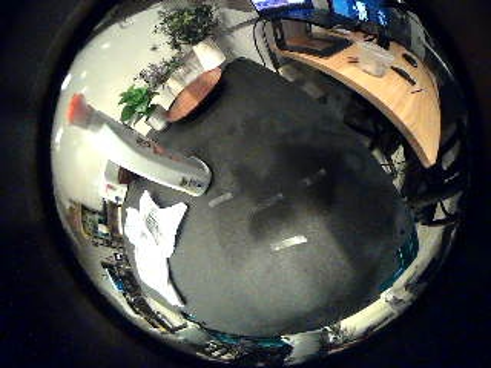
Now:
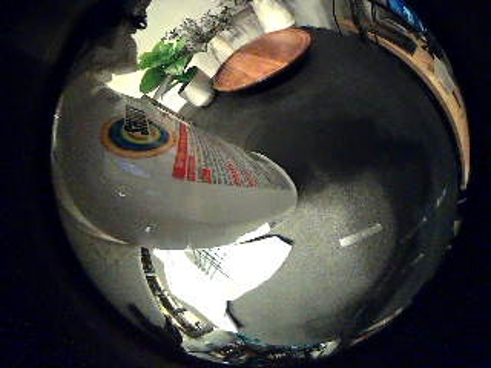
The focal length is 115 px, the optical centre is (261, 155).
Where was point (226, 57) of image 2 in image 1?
[178, 92]
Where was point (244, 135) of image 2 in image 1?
[179, 148]
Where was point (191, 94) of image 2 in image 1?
[153, 122]
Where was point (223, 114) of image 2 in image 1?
[175, 134]
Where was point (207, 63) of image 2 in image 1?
[168, 95]
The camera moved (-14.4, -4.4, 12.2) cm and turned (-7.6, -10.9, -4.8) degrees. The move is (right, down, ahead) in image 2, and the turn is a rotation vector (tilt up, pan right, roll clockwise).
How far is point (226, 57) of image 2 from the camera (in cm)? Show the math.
In image 1: (178, 92)
Lens distortion: too large to triangulate
Depth ≈ 28.7 cm
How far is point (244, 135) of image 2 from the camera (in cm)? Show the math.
In image 1: (179, 148)
Lens distortion: too large to triangulate
Depth ≈ 19.7 cm
